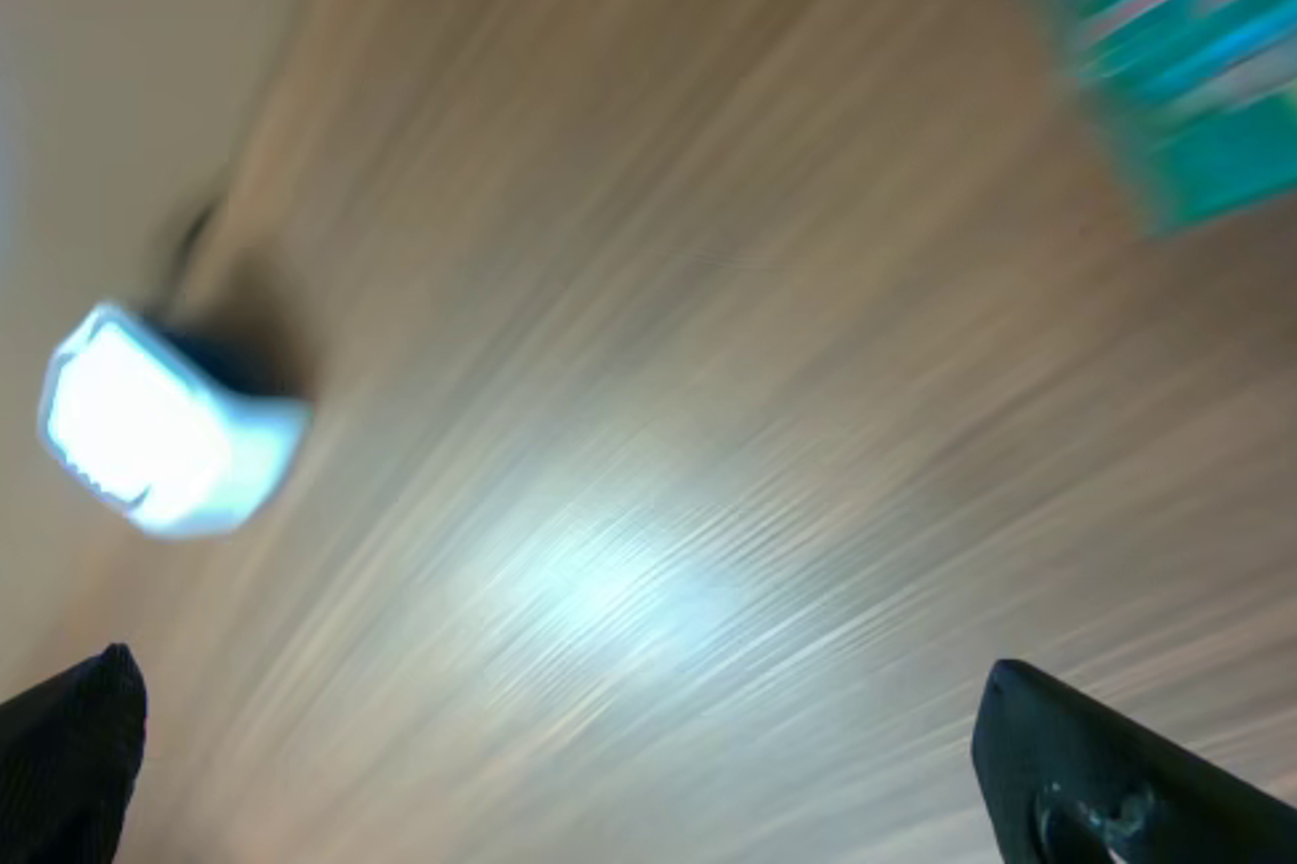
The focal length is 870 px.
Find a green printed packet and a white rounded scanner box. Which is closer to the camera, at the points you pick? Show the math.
Green printed packet: pixel (1245, 54), depth ~ 21.0 cm
White rounded scanner box: pixel (166, 426), depth ~ 48.4 cm
Depths: 21.0 < 48.4
Closer to the camera: green printed packet
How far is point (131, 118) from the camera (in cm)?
47.2
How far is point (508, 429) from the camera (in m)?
0.403
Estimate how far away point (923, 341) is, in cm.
27.8
